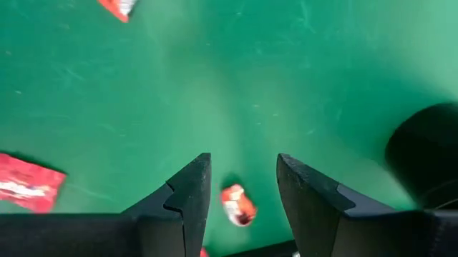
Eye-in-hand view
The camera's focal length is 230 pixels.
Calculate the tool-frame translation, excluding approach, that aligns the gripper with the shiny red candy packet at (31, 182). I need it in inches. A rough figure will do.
Left by 9 inches; down by 4 inches.
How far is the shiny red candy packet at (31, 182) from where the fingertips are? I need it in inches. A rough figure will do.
11 inches.
